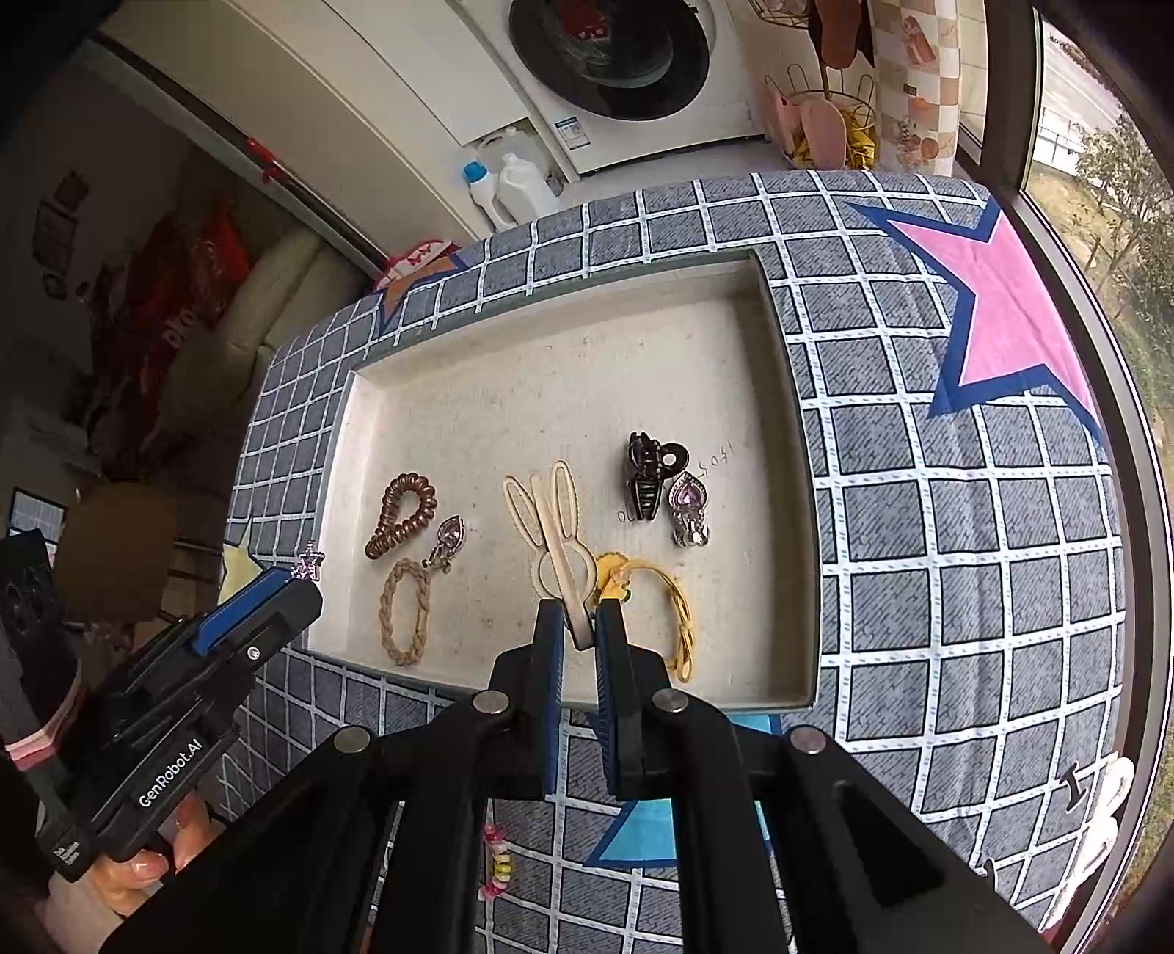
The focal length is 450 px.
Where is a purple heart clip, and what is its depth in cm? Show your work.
Pixel: (689, 505)
Edges: (684, 473), (689, 546)
Size in the image = sqrt((689 - 684)**2 + (546 - 473)**2) = 73 px
True size ~ 3.3 cm
Depth = focal length * true size / size in the image = 450 * 3.3 / 73 = 20.3 cm
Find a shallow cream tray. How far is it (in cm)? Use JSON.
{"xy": [735, 285], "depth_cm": 21.1}
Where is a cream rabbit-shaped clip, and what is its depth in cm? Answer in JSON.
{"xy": [552, 527], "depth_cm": 13.1}
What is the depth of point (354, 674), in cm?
26.5
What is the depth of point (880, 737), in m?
0.139
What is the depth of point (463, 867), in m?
0.039
